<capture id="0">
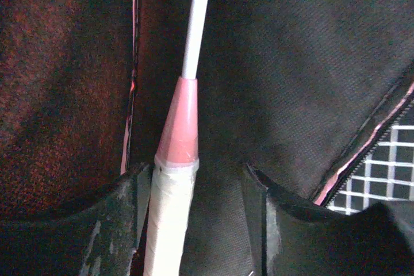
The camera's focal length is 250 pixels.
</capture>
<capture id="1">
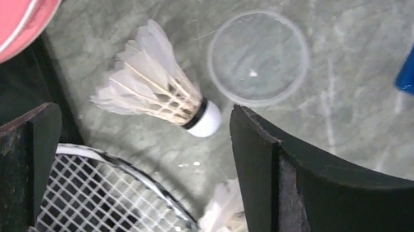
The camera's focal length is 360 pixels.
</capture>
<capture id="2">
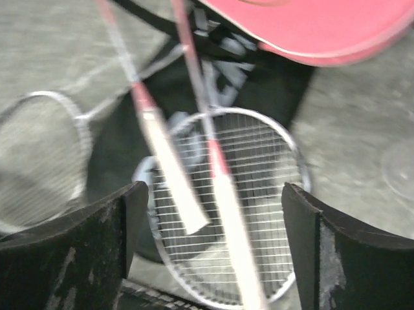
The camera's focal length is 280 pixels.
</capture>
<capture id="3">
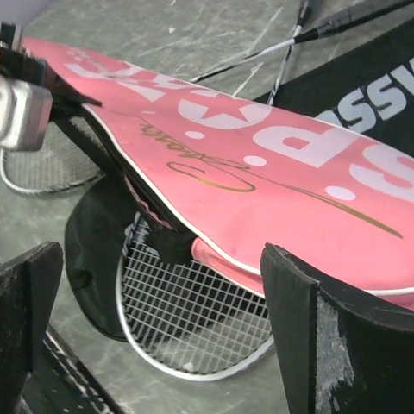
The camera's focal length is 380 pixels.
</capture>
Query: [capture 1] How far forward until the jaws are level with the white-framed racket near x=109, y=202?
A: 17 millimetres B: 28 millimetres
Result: A
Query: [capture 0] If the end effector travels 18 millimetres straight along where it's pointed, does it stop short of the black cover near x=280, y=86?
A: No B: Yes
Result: B
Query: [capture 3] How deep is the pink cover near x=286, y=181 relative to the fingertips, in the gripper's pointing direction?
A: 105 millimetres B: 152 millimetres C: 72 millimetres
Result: A
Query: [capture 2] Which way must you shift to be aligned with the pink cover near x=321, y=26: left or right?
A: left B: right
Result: B
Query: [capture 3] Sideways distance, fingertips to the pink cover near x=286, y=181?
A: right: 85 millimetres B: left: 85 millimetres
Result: A
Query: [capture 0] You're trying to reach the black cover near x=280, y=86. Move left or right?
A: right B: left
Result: A
